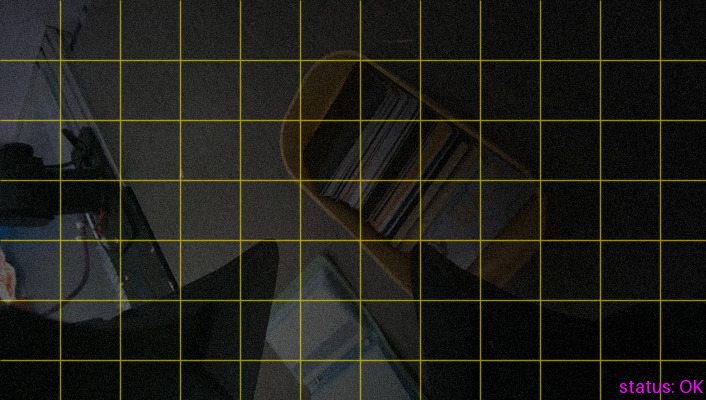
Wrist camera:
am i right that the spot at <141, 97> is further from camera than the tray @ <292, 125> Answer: yep
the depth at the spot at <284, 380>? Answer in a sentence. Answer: Measured from the camera, the spot at <284, 380> is 35.2 cm away.
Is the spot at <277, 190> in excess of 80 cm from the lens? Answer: nope
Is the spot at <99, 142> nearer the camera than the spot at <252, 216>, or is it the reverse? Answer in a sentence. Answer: Comparing the spot at <99, 142> and the spot at <252, 216>, the smaller distance from the camera belongs to the spot at <252, 216>.
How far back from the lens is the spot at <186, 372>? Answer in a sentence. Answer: In this image, the depth of the spot at <186, 372> is roughly 6.7 cm.
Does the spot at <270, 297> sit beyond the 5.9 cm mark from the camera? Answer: yep
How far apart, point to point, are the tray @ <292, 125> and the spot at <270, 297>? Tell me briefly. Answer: Straight-line distance, the tray @ <292, 125> to the spot at <270, 297>: 16.8 cm.
